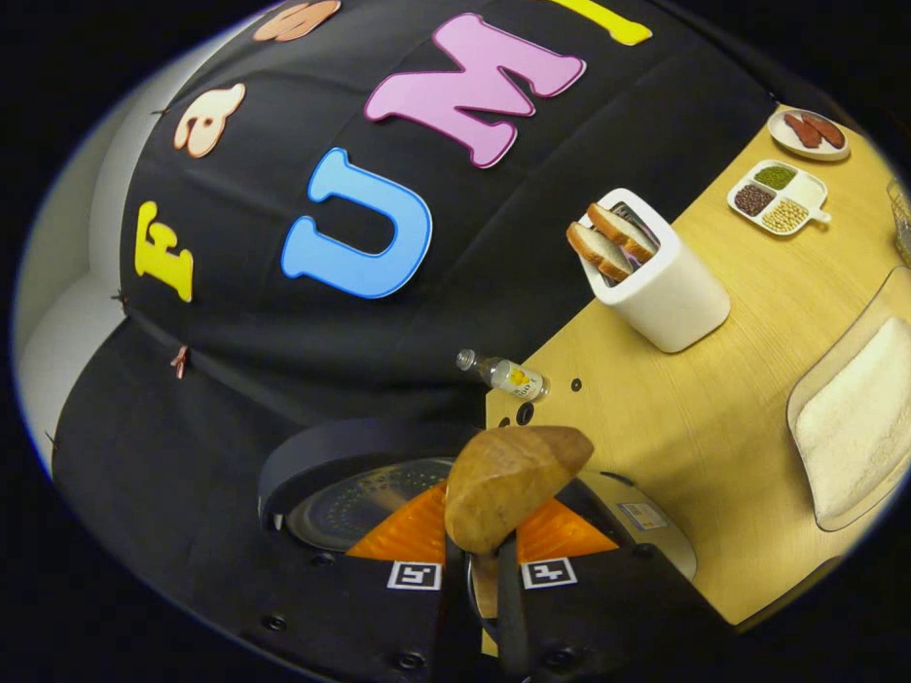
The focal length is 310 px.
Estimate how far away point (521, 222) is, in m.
0.561
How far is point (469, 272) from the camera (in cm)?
64.2
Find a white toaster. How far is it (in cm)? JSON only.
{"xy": [664, 289], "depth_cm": 28.6}
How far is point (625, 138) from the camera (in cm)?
43.3
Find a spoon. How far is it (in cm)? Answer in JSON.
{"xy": [509, 484], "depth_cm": 7.6}
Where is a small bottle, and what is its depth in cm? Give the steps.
Pixel: (505, 375)
Endpoints: (456, 356), (545, 393)
Span in pixels = sqrt((545 - 456)^2 + (393 - 356)^2) = 96 px
Actual span ≈ 19.4 cm
Distance from the camera = focal length * actual span / span in pixels = 310 * 19.4 / 96 = 62.6 cm
